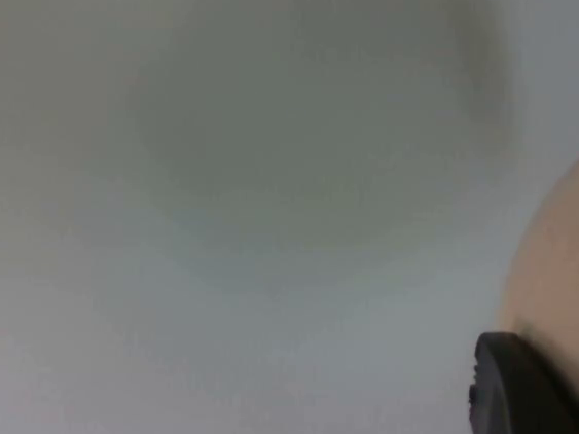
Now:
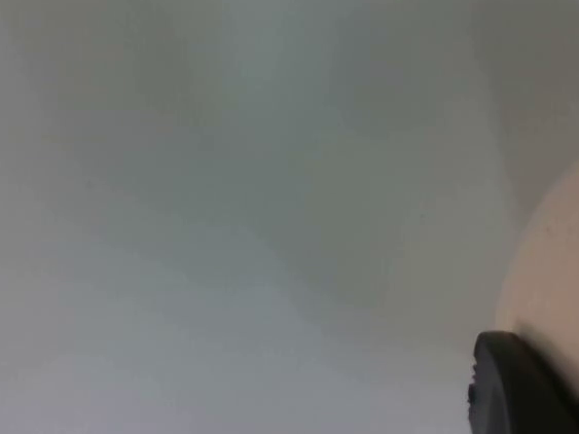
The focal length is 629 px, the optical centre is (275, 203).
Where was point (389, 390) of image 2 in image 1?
[380, 425]
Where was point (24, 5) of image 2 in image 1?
[91, 126]
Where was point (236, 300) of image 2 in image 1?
[261, 361]
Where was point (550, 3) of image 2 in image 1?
[506, 127]
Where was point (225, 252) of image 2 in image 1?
[254, 323]
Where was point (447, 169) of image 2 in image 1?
[429, 254]
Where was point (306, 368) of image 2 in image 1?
[316, 412]
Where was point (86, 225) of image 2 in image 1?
[139, 305]
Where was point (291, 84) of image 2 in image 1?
[310, 189]
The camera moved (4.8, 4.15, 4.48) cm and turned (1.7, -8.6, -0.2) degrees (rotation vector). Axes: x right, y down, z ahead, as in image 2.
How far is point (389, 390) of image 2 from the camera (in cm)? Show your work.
Match in image 1: (380, 425)
Lens distortion: small
Without the rotation = (380, 425) rotated by (-1.7, 8.6, 0.2) degrees = (481, 456)
Shift in x = 481 - 389 = 92 px
Pixels from centre = 481 - 275 = 206 px
Depth = (focal length * move right - pixels from centre * move ahead) / shift = (629 * 4.8 - 206 * 4.48) / 92 = (3019.2 - 922.88) / 92 = 2096.32 / 92 = 22.8 cm
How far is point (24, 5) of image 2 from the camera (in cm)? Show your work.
Match in image 1: (91, 126)
Lens distortion: small
Without the rotation = (91, 126) rotated by (-1.7, 8.6, 0.2) degrees = (191, 147)
Shift in x = 191 - 24 = 167 px
Pixels from centre = 191 - 275 = -84 px
Depth = (focal length * move right - pixels from centre * move ahead) / shift = (629 * 4.8 - (-84) * 4.48) / 167 = (3019.2 - (-376.32)) / 167 = 3395.52 / 167 = 20.3 cm
